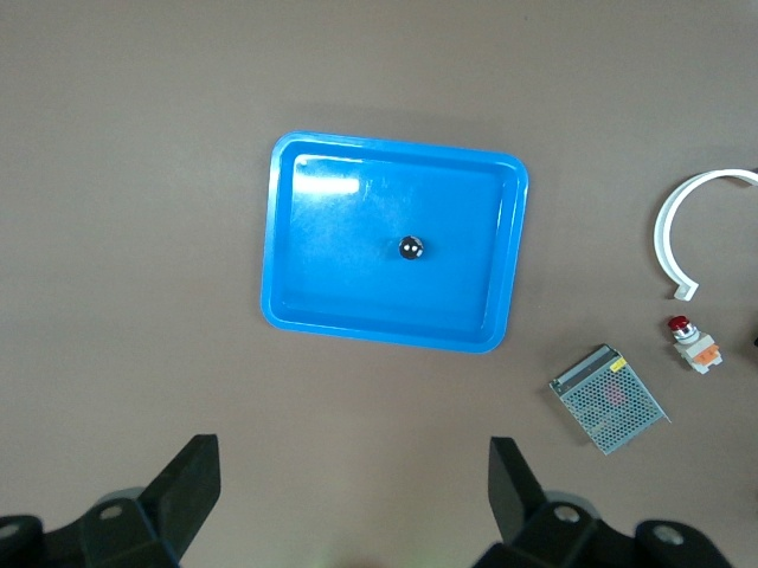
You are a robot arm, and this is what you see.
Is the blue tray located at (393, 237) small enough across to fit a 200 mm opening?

No.

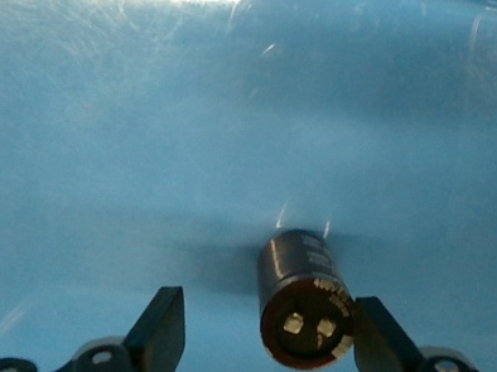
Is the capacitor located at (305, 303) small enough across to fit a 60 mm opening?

Yes.

